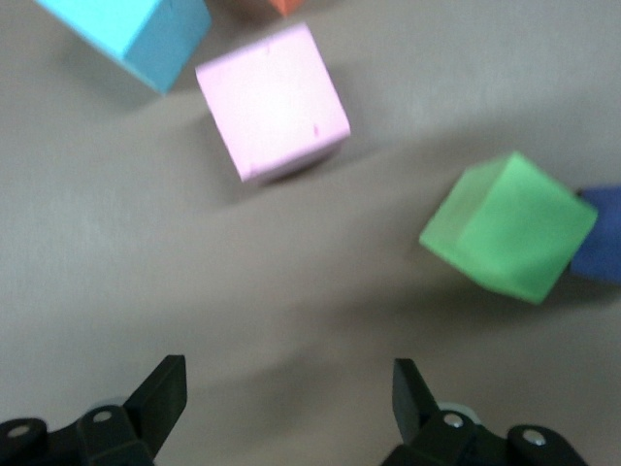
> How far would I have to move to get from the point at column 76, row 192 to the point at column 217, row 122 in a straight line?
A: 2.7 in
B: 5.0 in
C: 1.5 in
B
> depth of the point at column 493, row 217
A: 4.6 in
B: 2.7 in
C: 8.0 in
C
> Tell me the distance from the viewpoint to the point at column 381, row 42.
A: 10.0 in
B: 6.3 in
A
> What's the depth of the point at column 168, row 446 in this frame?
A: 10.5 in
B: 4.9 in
A
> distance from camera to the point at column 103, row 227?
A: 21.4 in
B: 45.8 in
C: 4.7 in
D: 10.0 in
D
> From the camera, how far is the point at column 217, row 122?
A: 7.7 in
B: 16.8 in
A
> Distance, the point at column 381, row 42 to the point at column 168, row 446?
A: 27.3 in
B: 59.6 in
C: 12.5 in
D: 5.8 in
C
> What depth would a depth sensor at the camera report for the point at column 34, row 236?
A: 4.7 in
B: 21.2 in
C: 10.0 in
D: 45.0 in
C
